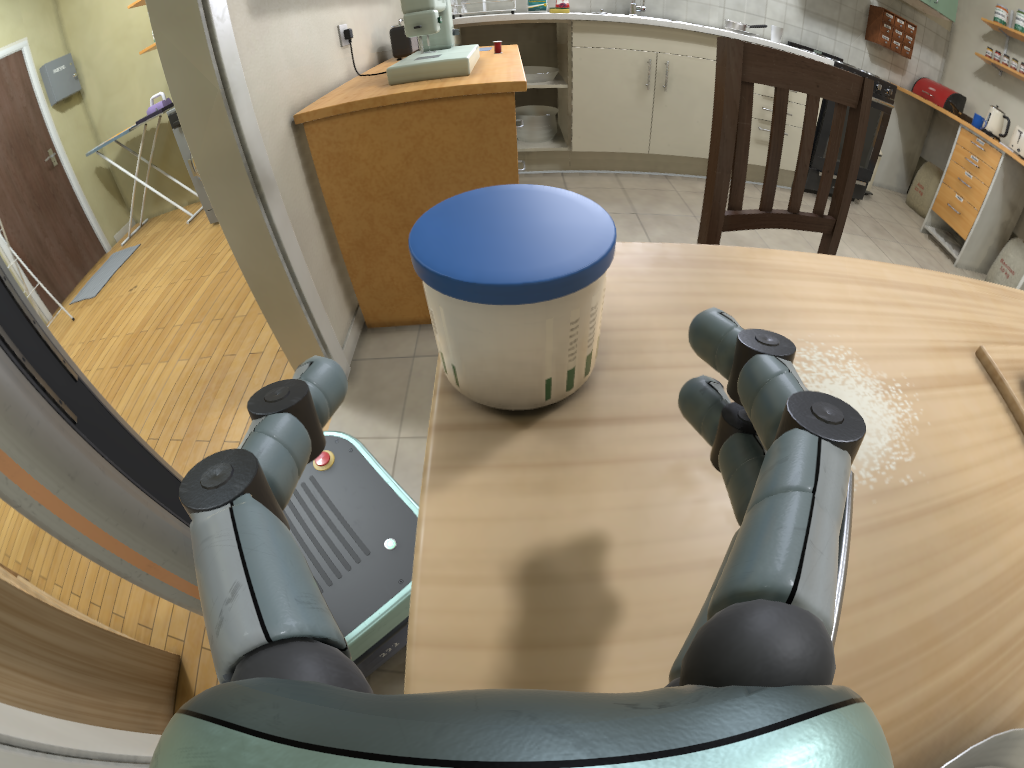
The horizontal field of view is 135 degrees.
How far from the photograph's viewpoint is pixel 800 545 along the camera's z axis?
4.3 cm

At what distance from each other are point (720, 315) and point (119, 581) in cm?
153.2

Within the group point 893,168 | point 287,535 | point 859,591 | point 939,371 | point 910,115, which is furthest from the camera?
point 893,168

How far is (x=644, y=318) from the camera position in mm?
239

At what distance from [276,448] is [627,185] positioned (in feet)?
7.820

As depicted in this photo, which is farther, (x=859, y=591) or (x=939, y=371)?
(x=939, y=371)

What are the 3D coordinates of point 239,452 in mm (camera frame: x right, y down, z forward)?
(-60, 15, 82)

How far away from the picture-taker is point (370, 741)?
0.085 feet

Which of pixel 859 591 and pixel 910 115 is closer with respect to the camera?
pixel 859 591

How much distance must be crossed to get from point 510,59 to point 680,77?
1.151m

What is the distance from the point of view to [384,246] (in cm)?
119.1

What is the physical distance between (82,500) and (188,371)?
1405 mm

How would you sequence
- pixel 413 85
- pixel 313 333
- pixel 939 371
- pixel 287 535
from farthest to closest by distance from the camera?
1. pixel 313 333
2. pixel 413 85
3. pixel 939 371
4. pixel 287 535

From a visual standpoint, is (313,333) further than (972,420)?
Yes

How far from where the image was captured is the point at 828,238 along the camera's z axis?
798 millimetres

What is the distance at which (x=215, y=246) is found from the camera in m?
2.036

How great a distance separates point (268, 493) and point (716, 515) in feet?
0.528

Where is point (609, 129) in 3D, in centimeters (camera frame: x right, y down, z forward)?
(51.1, -133.3, 197.1)

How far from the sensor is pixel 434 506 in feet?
0.563

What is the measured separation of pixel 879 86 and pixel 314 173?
2968 millimetres

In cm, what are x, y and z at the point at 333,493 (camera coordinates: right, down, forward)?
(-33.7, 20.6, 75.6)

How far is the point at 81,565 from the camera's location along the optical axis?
0.825m

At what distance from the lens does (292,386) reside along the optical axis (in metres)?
0.109
